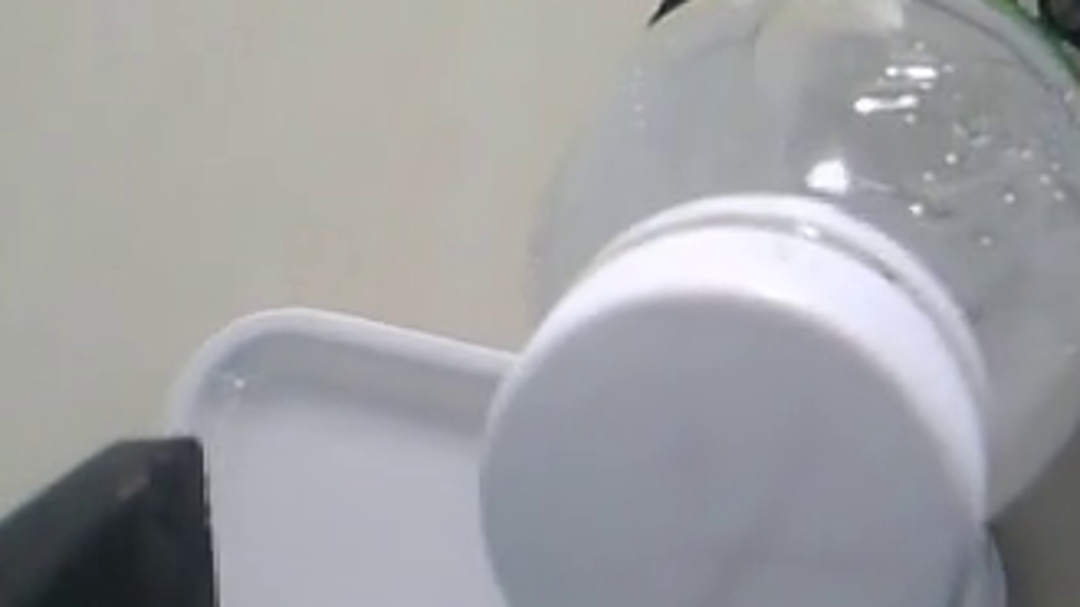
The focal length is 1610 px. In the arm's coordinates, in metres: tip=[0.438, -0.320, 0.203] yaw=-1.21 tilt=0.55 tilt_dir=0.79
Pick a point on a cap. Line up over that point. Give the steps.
Cap: pixel (736, 447)
Where the gripper would land: (729, 562)
Error right in the picture ≈ 0.001 m
Error up in the picture ≈ 0.008 m
Picture right, in the arm's axes = (cos(yaw), sin(yaw)) = (cos(-1.21), sin(-1.21)) = (0.353, -0.936)
Picture up, in the arm's axes = (-sin(yaw), cos(yaw)) = (0.936, 0.353)
Move = error right × picture right + error up × picture up = 0.001 × (0.353, -0.936) + 0.008 × (0.936, 0.353) = (0.008, 0.002) m
New position = tip + move = (0.438, -0.320) + (0.008, 0.002) = (0.446, -0.318) m
Distance to move = √(0.008² + 0.002²) = 0.008 m
Lined up already (within 0.02 m)? 0.008 < 0.02, so yes
